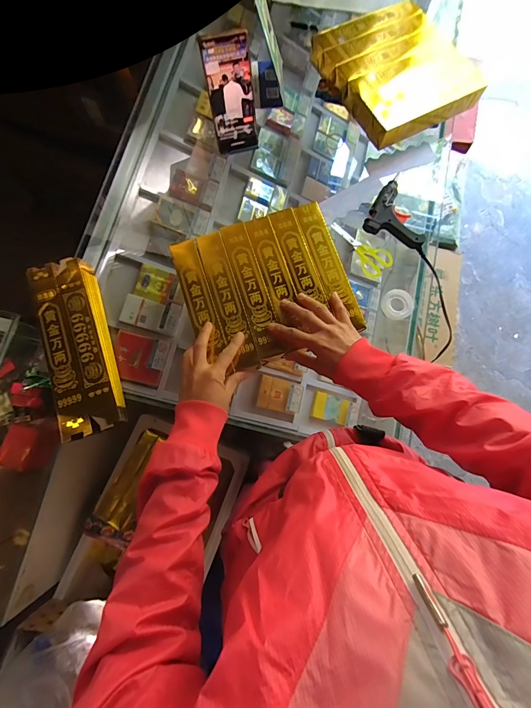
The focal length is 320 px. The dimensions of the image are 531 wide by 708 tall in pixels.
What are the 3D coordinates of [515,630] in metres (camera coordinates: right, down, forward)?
(0.118, 0.130, 0.149)

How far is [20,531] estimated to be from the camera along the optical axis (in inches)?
35.36

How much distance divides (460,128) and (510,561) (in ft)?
3.568

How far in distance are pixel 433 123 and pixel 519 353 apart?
1.137 m

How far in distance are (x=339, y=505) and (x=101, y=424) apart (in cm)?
36.3

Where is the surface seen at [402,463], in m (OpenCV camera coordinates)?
(0.120, 0.096, 0.277)

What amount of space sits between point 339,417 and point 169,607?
478 mm

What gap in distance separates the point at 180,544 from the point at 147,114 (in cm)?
74.9

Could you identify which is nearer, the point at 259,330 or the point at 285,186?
the point at 259,330

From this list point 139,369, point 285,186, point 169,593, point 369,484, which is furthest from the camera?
point 285,186

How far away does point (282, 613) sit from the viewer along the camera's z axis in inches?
7.06

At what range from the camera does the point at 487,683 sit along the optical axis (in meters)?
0.139

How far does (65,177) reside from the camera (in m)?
1.427

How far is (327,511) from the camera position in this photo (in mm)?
234

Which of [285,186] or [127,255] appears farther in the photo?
[285,186]

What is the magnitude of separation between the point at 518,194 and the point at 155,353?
178.2 centimetres

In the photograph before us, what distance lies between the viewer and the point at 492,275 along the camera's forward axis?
1.416 m

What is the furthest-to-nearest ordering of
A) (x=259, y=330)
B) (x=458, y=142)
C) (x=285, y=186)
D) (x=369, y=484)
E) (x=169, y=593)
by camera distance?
(x=458, y=142) → (x=285, y=186) → (x=259, y=330) → (x=169, y=593) → (x=369, y=484)

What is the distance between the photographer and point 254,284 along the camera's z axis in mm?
503

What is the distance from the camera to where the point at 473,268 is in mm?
1411

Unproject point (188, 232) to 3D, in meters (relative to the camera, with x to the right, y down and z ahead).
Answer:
(-0.150, -0.236, 0.615)

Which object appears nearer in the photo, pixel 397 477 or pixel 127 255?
pixel 397 477

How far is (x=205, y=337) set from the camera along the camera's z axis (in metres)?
0.461
